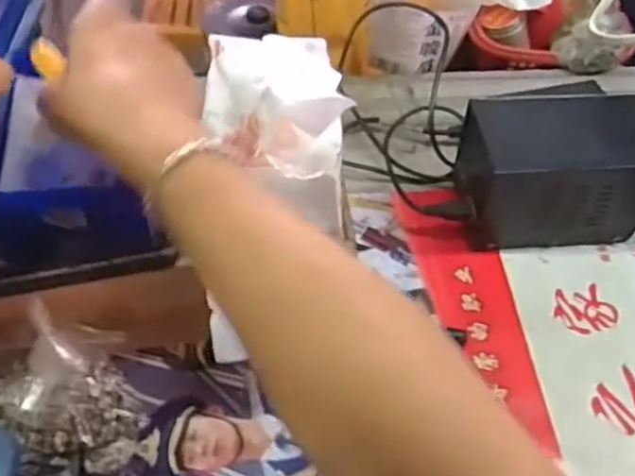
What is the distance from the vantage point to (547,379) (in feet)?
1.741

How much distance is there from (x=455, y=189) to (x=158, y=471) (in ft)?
1.134

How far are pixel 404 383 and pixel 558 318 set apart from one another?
37.1 centimetres

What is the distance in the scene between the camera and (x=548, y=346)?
54.7 centimetres

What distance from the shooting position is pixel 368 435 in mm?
244

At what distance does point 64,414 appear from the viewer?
1.525 feet

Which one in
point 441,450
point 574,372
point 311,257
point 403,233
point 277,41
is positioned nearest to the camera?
point 441,450

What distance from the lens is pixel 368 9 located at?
2.341 ft

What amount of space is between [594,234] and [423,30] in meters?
0.284

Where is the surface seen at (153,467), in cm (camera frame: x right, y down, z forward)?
(-10.9, 15.5, 48.7)

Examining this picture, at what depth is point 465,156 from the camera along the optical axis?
0.617m

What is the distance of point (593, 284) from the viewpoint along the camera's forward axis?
1.930 ft

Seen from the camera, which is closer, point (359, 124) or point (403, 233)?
point (403, 233)

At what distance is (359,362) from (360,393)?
0.43 inches

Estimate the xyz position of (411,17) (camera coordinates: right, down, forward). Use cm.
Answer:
(10.0, -23.4, 71.1)

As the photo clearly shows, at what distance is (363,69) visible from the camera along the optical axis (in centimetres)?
78.3

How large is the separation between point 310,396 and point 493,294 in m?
0.353

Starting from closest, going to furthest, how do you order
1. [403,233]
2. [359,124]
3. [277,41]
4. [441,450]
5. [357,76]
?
[441,450] → [277,41] → [403,233] → [359,124] → [357,76]

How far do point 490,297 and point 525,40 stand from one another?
0.393 meters

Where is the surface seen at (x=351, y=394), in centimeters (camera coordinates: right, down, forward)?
(1.3, 5.6, 25.0)

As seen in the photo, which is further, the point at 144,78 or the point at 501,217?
the point at 501,217

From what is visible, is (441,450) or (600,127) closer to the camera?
(441,450)

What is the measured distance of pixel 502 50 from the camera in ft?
2.648
